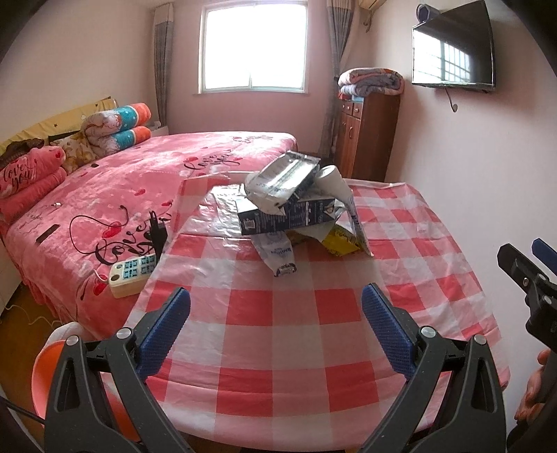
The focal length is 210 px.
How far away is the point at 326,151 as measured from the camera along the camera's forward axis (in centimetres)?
252.6

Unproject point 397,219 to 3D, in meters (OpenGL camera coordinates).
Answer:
(0.280, 0.019, -0.433)

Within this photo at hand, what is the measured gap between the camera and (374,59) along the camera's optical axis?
159.4 centimetres

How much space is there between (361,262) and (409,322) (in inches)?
10.50

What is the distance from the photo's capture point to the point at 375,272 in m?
0.309

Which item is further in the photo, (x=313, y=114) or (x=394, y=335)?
(x=313, y=114)

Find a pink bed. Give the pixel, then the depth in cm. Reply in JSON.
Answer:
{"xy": [146, 174], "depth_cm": 88.0}

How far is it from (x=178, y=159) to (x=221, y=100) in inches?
72.91

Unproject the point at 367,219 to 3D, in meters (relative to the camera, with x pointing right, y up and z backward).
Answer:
(0.198, 0.019, -0.429)

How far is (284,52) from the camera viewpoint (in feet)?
6.585

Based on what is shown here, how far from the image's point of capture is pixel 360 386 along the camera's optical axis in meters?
0.170

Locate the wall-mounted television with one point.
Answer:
(452, 52)

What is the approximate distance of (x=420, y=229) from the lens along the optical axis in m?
0.405

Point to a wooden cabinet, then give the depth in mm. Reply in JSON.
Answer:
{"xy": [365, 136], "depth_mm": 1455}

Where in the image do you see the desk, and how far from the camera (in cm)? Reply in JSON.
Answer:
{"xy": [279, 314], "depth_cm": 25.0}

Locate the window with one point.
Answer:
(253,48)

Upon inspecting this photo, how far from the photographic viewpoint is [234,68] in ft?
7.221

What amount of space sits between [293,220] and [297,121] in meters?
2.553

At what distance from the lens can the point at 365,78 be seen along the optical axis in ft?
3.804

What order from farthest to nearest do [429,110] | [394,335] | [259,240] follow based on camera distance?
1. [429,110]
2. [259,240]
3. [394,335]

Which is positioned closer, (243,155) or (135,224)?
(135,224)

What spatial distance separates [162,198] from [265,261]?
1.946 ft
